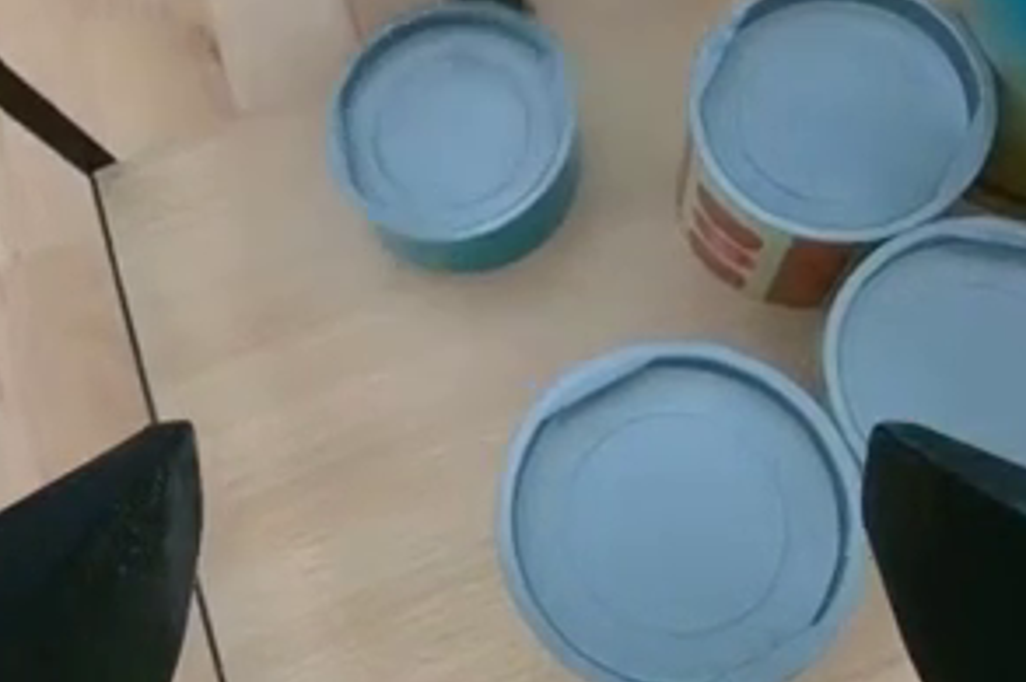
* **the low teal can depth value:** 295mm.
* **gripper opening for the low teal can:** 64mm.
